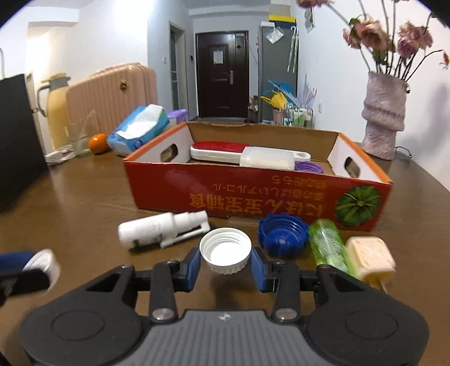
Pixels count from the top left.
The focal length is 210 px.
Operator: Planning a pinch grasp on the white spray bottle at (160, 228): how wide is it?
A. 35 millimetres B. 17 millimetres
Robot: A
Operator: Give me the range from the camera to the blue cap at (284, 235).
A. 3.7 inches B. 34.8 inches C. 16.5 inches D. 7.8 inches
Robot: D
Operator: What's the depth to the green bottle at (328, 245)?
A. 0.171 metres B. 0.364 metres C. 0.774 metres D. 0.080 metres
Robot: A
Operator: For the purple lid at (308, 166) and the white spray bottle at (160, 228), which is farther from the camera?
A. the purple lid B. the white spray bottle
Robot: A
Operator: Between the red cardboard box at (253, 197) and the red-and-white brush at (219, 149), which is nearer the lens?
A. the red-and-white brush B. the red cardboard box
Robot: B
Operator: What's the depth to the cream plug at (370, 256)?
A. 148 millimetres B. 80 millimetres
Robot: A
